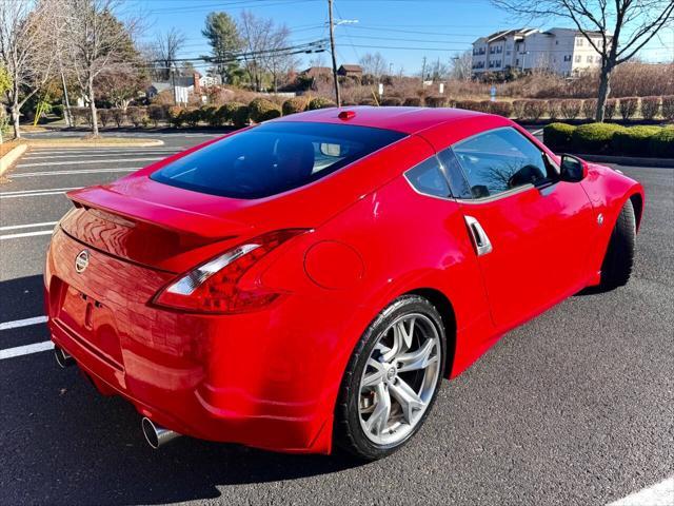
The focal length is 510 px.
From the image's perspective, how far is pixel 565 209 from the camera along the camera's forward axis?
307 centimetres

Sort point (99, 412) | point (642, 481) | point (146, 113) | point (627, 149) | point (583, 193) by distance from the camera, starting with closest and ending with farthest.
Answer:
point (642, 481) → point (99, 412) → point (583, 193) → point (627, 149) → point (146, 113)

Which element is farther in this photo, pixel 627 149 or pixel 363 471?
pixel 627 149

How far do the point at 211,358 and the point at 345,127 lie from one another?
158 cm

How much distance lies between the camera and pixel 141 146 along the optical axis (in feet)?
68.7

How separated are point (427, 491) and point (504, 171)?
5.81ft

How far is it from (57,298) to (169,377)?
36.9 inches

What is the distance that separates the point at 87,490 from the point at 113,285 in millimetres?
876

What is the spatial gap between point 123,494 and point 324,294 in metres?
1.19

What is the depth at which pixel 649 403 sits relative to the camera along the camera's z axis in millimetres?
2697

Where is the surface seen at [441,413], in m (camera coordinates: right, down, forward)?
(0.54, 0.83, 2.62)

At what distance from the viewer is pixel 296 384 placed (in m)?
1.82

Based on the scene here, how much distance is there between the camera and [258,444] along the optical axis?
1888 mm

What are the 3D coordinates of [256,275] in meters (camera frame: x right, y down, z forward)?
(-0.28, 0.08, 1.80)

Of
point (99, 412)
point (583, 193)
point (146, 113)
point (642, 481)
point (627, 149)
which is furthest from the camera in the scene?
point (146, 113)

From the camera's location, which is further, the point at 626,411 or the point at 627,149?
the point at 627,149

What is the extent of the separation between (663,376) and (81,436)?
3.15 m

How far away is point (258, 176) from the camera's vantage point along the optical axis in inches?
95.0

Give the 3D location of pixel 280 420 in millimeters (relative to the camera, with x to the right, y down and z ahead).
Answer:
(-205, 608, 1853)

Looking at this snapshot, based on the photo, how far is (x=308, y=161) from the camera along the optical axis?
2.52 meters

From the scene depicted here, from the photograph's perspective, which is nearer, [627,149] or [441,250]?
[441,250]

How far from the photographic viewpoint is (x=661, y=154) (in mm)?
12227

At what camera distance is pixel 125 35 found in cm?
2659
